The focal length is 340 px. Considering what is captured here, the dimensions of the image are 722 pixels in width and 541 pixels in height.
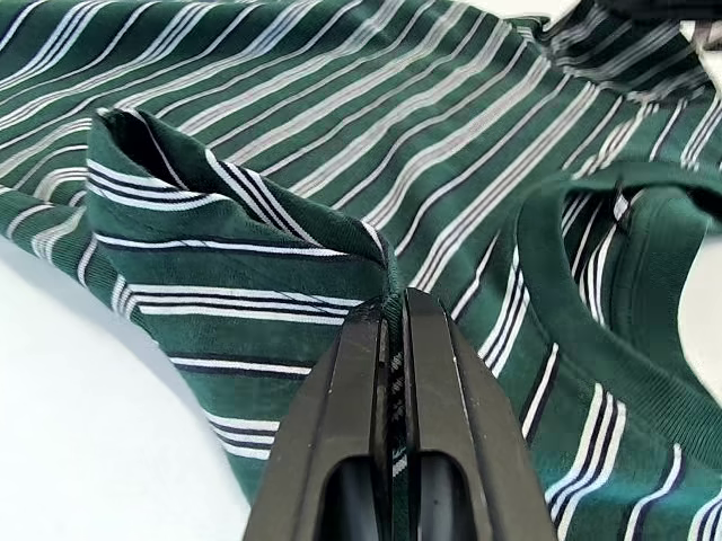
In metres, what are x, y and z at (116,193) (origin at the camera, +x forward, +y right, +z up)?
(0.102, -0.076, 0.029)

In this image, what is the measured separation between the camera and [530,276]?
0.472ft

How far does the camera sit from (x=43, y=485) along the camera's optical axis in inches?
4.24

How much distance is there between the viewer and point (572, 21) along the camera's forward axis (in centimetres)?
27.6

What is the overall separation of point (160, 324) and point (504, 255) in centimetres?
13.6

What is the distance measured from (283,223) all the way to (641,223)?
0.175 m

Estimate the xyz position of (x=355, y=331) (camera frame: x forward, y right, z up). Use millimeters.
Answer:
(81, -4, -10)

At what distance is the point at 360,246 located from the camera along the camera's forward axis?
10.8cm

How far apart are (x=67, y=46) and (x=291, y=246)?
0.231 meters

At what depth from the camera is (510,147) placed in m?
0.211

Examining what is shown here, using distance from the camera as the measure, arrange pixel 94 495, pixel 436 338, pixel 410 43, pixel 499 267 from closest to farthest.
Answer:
1. pixel 436 338
2. pixel 94 495
3. pixel 499 267
4. pixel 410 43

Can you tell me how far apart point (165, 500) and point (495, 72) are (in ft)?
1.067

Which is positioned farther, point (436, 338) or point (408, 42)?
point (408, 42)

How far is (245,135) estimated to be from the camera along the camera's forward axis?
0.606ft

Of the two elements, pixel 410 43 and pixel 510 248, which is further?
pixel 410 43

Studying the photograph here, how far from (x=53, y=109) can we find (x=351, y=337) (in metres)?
0.217

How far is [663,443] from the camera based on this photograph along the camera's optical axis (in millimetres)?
116

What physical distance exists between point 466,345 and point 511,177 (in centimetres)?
16.0

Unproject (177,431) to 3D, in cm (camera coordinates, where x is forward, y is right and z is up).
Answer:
(11.9, -6.8, -5.0)

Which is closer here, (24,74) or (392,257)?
(392,257)

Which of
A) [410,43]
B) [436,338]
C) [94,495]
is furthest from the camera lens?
[410,43]

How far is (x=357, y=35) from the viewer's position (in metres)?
0.249

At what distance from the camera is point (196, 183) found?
0.364ft
